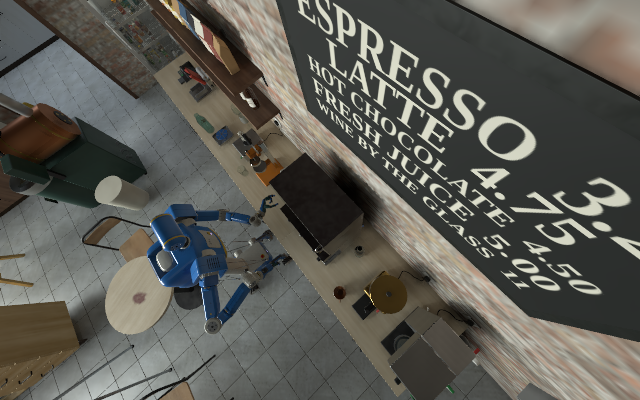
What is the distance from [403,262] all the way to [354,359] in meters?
1.33

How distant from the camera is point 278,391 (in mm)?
2354

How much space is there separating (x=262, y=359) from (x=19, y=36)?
736.7 centimetres

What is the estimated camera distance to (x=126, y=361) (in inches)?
104.60

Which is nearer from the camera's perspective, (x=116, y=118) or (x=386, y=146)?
(x=386, y=146)

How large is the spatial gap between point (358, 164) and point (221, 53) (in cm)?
96.0

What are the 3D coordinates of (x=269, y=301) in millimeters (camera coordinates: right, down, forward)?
(-572, 1151, 2635)

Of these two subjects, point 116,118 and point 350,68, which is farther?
point 116,118

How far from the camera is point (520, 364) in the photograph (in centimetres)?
121.5

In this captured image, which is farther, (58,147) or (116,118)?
(116,118)

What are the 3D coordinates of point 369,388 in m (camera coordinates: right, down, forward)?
(0.480, 1.827, 2.253)

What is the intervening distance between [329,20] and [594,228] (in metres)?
0.67

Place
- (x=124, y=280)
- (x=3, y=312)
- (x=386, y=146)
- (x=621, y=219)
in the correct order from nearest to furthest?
(x=621, y=219)
(x=386, y=146)
(x=124, y=280)
(x=3, y=312)

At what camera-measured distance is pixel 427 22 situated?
376 mm

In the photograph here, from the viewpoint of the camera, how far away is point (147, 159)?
3525 mm

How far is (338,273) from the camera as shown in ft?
5.79

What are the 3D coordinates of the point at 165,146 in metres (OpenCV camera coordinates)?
(-2.361, -0.818, 3.553)

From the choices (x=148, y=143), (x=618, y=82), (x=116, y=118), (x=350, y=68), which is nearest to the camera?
(x=618, y=82)

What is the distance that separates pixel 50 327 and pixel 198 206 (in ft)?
6.48

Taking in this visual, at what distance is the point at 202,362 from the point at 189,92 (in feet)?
9.71

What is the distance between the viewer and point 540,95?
31.9 cm

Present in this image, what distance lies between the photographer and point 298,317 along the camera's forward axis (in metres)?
2.54

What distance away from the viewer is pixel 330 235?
3.800 feet
